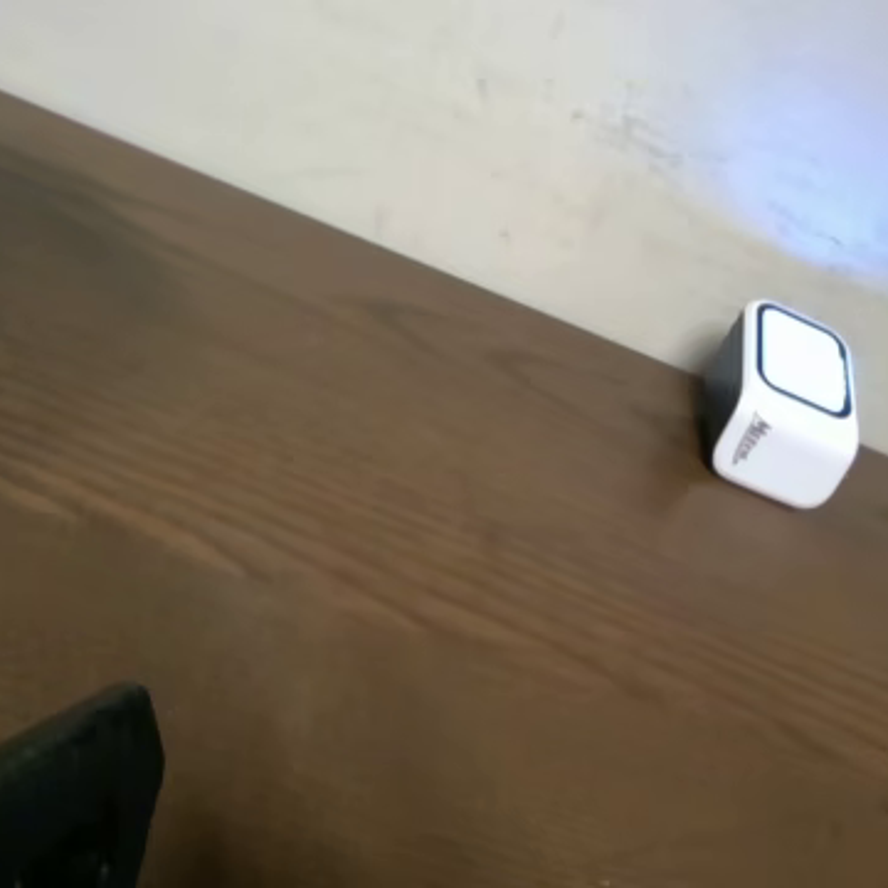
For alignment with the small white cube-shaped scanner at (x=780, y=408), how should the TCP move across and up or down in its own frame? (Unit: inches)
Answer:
Right 6.0 inches and down 5.0 inches
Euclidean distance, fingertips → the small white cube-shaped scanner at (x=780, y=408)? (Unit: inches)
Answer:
Around 17.2 inches
